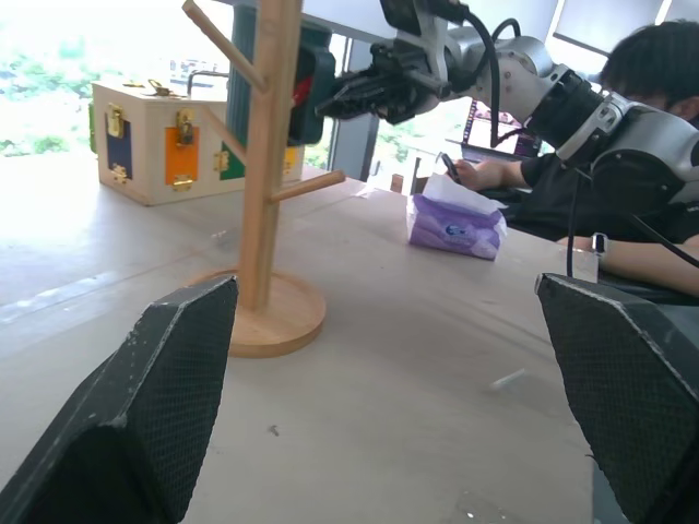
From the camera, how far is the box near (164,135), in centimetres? 49.8 cm
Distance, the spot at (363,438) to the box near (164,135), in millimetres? 416 mm
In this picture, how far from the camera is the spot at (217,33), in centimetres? 22.3 cm
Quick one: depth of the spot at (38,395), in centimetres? 23.9 cm
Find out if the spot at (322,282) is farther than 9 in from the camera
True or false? true
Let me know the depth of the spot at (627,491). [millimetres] 67 mm
